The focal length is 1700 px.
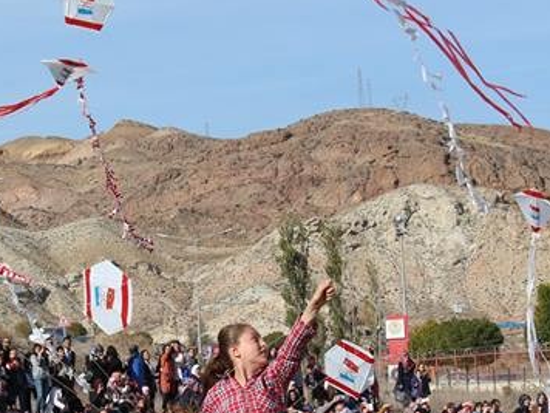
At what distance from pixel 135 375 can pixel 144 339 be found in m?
33.9

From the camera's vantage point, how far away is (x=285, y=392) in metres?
8.89

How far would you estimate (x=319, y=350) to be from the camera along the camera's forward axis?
5388cm

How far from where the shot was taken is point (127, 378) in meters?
34.8

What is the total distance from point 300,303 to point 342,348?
37225mm

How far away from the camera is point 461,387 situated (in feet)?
201

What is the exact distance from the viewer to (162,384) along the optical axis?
3399cm

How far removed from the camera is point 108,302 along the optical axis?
28253 millimetres

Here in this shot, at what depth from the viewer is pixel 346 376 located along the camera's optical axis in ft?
80.0

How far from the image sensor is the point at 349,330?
66.9 meters

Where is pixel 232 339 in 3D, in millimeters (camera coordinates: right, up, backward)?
(-228, -715, -9141)

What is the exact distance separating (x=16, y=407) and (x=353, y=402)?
1035cm

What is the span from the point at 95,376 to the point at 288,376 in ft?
88.2

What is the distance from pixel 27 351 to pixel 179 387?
20.4ft

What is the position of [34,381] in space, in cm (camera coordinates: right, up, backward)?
(-474, -345, -3329)

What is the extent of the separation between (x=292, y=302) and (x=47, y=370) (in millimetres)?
29416

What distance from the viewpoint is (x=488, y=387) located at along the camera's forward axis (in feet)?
197

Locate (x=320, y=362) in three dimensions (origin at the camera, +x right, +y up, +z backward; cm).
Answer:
(131, -449, -4895)
